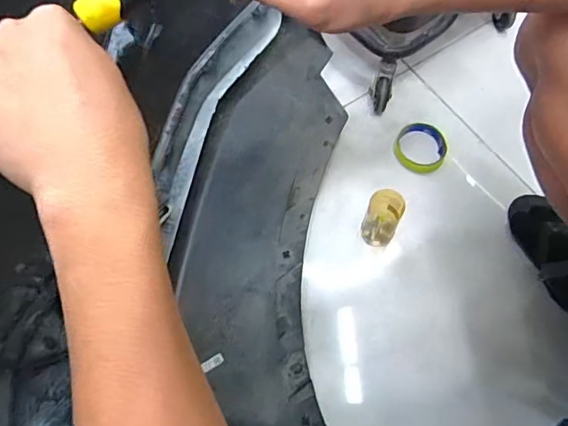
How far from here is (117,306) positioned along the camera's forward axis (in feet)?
0.755

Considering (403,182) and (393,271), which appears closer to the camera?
(393,271)

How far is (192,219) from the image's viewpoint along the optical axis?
721 mm

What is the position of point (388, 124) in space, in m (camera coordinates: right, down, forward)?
(0.182, -0.155, 0.830)

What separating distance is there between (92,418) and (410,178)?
663 mm

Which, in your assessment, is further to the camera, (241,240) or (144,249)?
(241,240)

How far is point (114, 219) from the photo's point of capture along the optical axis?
24.2 centimetres

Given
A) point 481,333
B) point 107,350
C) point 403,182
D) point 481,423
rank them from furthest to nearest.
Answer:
point 403,182 > point 481,333 > point 481,423 > point 107,350

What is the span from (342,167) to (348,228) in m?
0.109

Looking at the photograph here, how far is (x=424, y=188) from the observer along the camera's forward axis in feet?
2.577

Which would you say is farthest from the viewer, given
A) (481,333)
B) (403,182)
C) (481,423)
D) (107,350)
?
(403,182)

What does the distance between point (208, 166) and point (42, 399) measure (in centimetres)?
39.1

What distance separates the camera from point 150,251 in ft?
0.805

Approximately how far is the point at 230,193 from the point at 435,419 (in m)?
0.423

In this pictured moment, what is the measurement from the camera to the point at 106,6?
301mm

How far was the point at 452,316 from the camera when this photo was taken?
68.5 cm

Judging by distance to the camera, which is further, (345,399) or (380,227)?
(380,227)

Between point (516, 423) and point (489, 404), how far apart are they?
1.46 inches

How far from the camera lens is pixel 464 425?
23.74 inches

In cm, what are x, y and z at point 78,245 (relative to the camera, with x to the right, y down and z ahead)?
(-9.9, 1.6, 23.9)

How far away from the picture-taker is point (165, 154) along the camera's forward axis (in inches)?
26.49

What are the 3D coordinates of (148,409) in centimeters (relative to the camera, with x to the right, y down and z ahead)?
(-6.1, 8.8, 22.2)

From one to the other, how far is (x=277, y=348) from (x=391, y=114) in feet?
1.464
